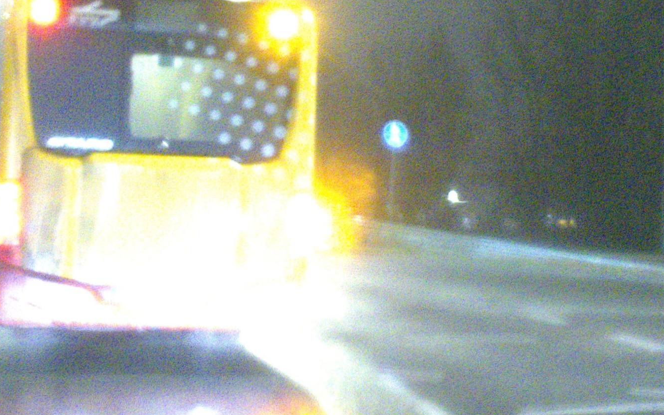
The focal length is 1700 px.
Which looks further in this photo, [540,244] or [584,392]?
[540,244]

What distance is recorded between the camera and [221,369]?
13135 mm

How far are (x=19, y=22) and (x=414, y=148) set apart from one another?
96.3 feet

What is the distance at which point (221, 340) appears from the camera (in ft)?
42.7

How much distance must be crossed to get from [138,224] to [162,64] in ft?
3.98

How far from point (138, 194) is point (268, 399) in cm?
185

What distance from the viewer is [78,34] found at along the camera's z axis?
12.8m

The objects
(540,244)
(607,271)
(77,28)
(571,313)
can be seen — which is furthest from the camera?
(540,244)

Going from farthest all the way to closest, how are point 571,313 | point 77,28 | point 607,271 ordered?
point 607,271 > point 571,313 > point 77,28

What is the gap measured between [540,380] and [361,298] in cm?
190

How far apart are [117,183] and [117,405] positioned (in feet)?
5.45

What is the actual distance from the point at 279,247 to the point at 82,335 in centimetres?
164

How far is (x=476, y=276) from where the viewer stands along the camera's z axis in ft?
90.7

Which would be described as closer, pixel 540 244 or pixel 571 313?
pixel 571 313

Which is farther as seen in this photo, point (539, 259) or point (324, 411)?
point (539, 259)

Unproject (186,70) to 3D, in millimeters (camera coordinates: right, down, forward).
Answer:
(-1101, -1027, 12887)

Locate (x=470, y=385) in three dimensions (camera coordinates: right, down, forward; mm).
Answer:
(1126, 1435, 13837)

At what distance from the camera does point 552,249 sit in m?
30.8

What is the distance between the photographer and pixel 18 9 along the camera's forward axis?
41.3 feet

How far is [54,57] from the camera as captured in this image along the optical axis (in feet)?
41.9

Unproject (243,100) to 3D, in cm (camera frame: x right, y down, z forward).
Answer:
(-67, -81, 1296)

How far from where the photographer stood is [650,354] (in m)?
17.0

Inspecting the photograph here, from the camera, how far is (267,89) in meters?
13.1
